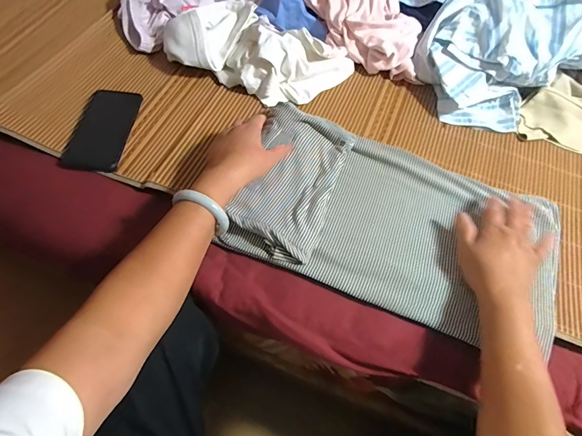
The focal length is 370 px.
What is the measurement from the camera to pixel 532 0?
65.5 cm

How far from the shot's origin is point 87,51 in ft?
2.181

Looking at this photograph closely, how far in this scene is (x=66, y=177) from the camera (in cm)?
54.4

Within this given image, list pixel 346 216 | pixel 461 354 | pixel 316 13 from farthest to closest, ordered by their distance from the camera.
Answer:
1. pixel 316 13
2. pixel 346 216
3. pixel 461 354

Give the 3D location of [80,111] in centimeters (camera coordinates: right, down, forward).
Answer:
(-35.1, -17.8, 62.1)

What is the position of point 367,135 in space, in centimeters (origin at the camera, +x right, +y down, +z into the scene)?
(12.8, -13.8, 62.4)

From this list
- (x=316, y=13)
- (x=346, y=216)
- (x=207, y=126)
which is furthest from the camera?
(x=316, y=13)

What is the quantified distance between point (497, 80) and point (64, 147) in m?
0.720

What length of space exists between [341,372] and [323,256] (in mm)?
182

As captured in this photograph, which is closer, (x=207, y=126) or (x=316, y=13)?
(x=207, y=126)

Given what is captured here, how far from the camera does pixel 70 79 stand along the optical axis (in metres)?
0.638

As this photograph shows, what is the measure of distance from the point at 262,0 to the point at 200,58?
0.215 meters

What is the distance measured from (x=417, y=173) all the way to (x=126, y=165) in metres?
0.443

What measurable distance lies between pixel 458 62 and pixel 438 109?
8.0 centimetres

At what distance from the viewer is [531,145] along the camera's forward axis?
0.634 m

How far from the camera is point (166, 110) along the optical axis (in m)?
0.624

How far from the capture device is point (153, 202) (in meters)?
0.555

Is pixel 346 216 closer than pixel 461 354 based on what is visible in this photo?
No

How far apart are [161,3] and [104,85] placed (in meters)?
0.198

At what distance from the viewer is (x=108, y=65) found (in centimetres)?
66.3

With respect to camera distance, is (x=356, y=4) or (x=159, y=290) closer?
(x=159, y=290)

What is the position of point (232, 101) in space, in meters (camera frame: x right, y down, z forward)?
(-0.101, -0.201, 0.644)

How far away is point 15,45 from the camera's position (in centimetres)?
68.2
